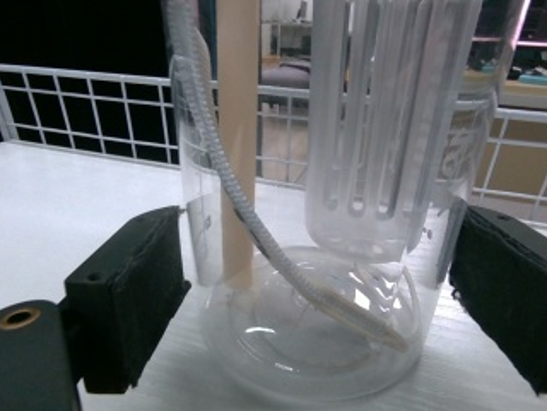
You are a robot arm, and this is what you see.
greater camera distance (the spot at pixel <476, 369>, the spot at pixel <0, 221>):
the spot at pixel <0, 221>
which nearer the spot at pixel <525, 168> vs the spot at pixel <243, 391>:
the spot at pixel <243, 391>
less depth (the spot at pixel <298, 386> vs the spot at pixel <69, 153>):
the spot at pixel <298, 386>
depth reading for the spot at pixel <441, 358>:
0.10 m
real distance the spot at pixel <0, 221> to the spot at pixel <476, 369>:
0.20 m
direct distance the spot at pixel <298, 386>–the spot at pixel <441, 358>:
0.04 m
